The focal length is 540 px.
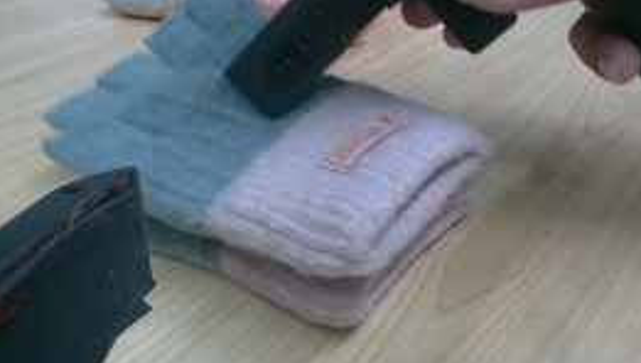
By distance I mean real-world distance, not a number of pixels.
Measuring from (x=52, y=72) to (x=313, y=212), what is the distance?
23.3 centimetres

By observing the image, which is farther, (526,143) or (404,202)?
(526,143)

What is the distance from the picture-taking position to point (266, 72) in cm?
17.3

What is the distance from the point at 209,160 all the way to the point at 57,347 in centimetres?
10.4

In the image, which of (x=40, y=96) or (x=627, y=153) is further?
(x=40, y=96)

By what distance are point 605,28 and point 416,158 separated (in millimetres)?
73

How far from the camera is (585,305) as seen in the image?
0.16 m

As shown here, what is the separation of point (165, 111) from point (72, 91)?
0.426 feet

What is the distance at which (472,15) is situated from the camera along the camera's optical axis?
162 millimetres

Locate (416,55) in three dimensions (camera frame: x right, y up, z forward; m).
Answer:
(0.057, 0.075, 0.312)

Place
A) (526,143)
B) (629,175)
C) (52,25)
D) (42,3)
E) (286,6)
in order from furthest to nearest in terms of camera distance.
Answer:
(42,3), (52,25), (526,143), (629,175), (286,6)

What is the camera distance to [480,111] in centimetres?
25.7

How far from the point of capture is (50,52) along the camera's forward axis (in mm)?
336

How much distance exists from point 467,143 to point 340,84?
0.168 ft

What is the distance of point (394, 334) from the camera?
15.6 cm

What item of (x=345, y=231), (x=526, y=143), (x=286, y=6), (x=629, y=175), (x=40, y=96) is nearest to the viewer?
(x=345, y=231)

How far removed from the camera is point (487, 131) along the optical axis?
9.57 inches

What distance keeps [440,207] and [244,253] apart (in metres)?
0.06

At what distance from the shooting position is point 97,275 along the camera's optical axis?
78mm

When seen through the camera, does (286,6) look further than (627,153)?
No

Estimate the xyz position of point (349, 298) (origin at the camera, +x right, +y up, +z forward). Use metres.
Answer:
(0.009, -0.034, 0.154)

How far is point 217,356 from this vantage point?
153 millimetres

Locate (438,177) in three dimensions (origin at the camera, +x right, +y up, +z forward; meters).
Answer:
(0.037, 0.001, 0.165)
